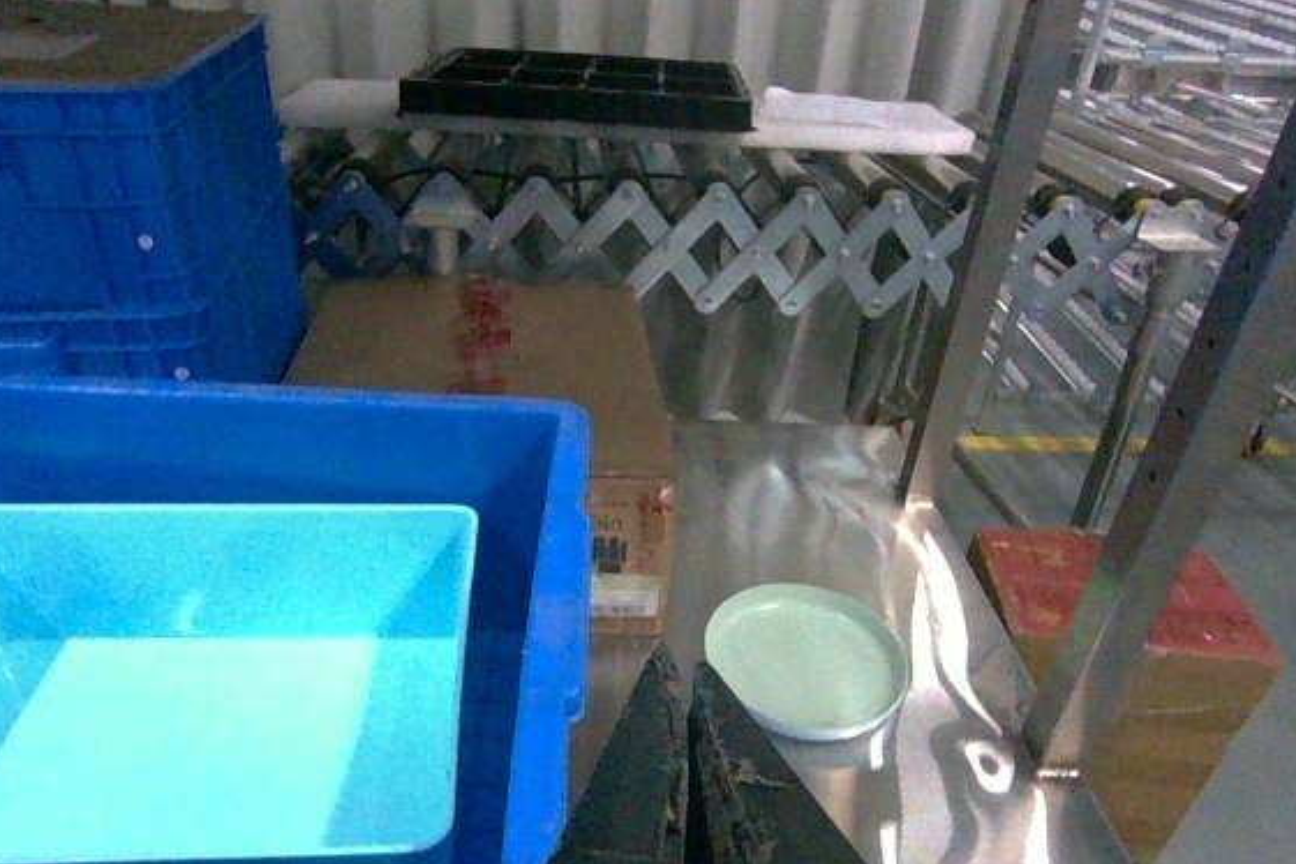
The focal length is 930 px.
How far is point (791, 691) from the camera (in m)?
0.85
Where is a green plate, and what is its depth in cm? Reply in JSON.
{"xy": [807, 661], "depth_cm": 88.4}
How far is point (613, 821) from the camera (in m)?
0.07
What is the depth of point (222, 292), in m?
0.78
